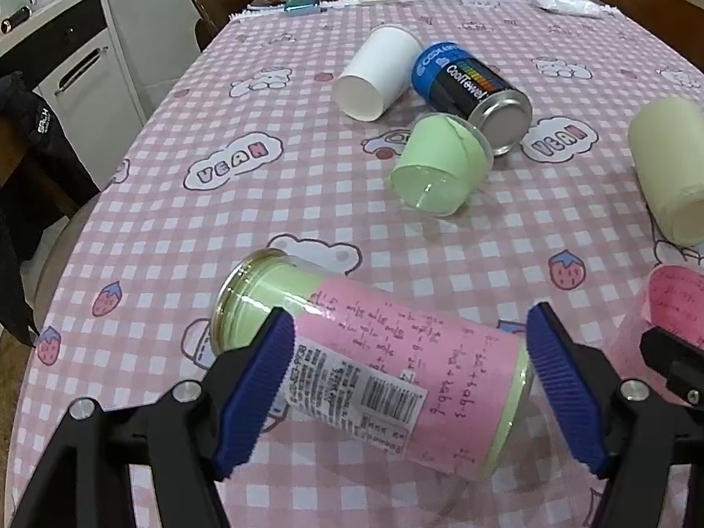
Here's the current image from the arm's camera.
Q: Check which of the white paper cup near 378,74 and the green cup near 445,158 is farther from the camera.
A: The white paper cup
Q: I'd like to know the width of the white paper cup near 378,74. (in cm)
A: About 5.8 centimeters
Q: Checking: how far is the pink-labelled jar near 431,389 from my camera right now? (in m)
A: About 0.127 meters
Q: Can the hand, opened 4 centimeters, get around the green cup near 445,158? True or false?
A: False
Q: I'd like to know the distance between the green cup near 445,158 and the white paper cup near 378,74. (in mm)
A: About 135 millimeters
